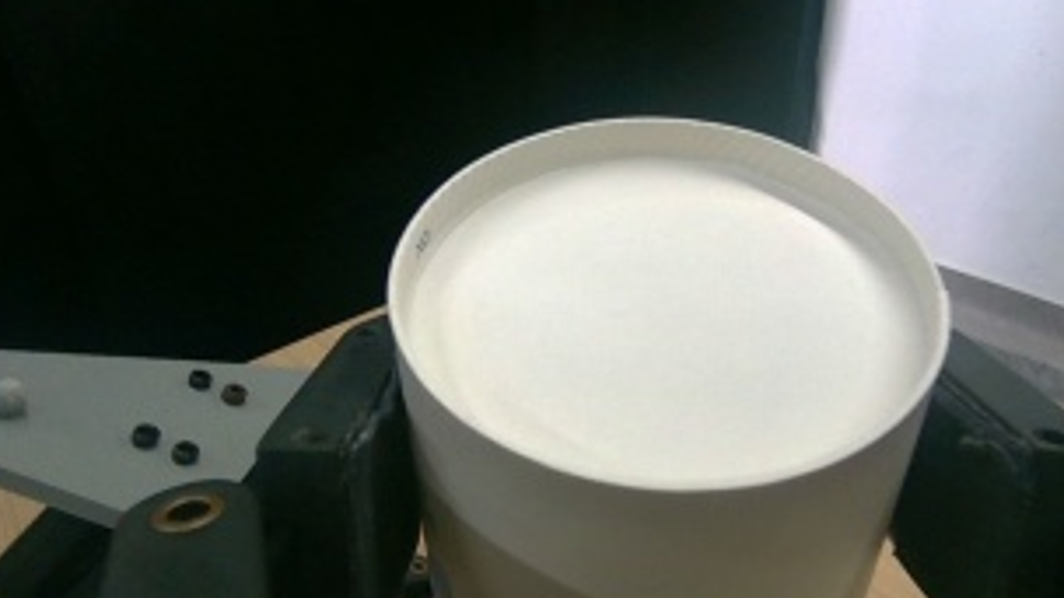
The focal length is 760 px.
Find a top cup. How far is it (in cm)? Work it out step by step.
Pixel: (673, 424)
Edges: (414, 428), (918, 428)
Apparent size = 918 - 414 = 504 px
True size ~ 4.6 cm
Depth = focal length * true size / apparent size = 760 * 4.6 / 504 = 6.9 cm
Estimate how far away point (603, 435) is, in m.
0.07
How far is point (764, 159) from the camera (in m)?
0.09
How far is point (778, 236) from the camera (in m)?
0.09
